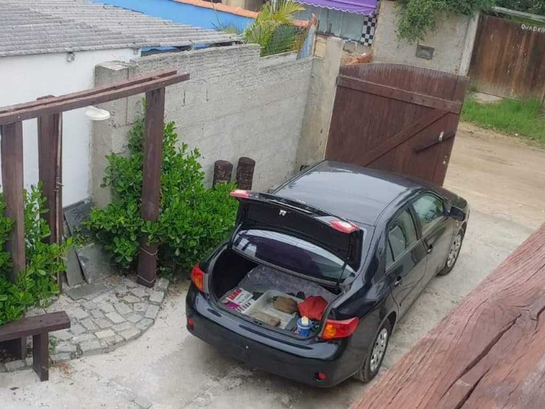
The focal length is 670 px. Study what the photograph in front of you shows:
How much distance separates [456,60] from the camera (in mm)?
16672

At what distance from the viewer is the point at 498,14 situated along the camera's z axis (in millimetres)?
16734

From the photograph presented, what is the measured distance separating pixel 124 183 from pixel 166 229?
67 centimetres

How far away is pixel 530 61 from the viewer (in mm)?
16219

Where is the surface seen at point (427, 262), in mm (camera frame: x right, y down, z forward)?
(1659, 623, 7117)

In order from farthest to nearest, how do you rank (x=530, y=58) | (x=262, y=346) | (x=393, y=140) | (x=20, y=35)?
(x=530, y=58)
(x=393, y=140)
(x=20, y=35)
(x=262, y=346)

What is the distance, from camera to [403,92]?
32.6ft

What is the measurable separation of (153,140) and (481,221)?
224 inches

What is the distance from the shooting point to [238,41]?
923 centimetres

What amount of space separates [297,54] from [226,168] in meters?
2.56

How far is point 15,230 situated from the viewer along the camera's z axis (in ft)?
18.1

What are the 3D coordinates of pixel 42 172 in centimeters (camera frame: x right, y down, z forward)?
(-215, -30, 623)

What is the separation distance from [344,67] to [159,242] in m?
4.65

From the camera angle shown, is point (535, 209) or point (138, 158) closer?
point (138, 158)

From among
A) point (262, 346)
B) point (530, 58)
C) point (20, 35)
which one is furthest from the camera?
point (530, 58)

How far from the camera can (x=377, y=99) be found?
33.5 feet

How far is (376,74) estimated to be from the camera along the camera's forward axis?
10.2m

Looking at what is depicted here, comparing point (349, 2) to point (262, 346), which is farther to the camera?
point (349, 2)

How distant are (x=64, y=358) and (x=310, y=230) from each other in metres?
2.48

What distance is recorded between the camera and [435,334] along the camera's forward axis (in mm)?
1445

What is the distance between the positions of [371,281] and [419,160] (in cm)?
477

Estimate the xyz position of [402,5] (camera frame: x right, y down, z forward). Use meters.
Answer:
(3.29, -5.05, 16.89)

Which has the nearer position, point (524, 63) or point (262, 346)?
point (262, 346)
